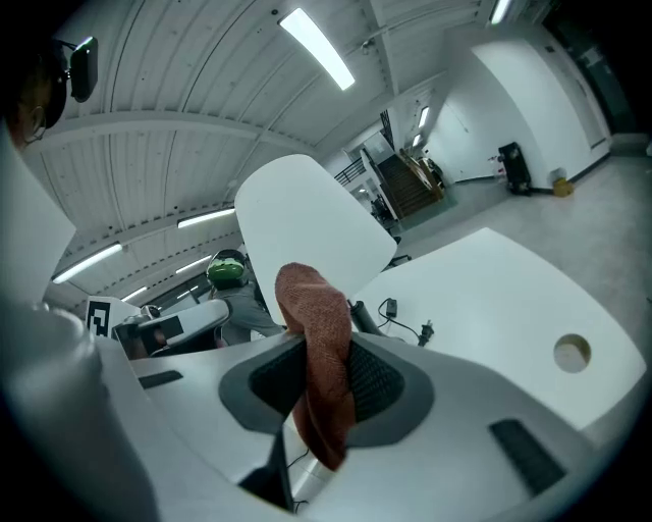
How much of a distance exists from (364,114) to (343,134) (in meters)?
0.574

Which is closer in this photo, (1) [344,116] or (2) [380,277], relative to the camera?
(2) [380,277]

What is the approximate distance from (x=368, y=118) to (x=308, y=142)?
4.281 feet

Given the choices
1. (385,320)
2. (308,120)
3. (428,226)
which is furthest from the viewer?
(428,226)

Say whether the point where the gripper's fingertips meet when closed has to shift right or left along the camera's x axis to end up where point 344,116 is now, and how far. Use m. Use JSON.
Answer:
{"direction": "right", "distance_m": 0.365}

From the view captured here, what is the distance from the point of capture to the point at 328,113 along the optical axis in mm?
2156

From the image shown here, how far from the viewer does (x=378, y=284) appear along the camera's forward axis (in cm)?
60.7

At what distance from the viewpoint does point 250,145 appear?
1.992 meters

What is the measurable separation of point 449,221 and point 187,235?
5.829 m

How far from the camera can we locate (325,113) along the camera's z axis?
6.974 feet

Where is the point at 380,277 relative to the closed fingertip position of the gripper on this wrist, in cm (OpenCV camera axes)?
(24.2, 4.1, 54.0)

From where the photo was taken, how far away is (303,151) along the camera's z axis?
261.8 cm

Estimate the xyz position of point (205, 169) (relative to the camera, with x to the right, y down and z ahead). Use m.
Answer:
(-1.881, -1.341, 1.834)

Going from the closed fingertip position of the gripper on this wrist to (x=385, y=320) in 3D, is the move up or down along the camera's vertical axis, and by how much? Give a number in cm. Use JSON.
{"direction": "down", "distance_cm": 13.2}

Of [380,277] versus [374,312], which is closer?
[374,312]

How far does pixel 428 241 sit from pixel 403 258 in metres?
0.677

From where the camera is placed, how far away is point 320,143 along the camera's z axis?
2.920m

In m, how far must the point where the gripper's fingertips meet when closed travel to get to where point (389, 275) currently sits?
0.578

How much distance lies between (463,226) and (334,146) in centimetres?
298.2

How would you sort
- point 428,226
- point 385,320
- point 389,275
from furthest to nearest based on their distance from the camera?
point 428,226 > point 389,275 > point 385,320

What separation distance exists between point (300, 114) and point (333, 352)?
2.954m

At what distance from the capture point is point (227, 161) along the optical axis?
2.005 metres

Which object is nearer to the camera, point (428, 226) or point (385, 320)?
point (385, 320)

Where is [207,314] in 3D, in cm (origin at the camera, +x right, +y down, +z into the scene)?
(-12.1, 5.9, 12.8)

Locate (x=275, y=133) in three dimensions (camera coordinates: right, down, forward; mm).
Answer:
(-816, -1970, 2011)

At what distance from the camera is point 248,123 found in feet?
5.102

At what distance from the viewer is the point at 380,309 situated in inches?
18.16
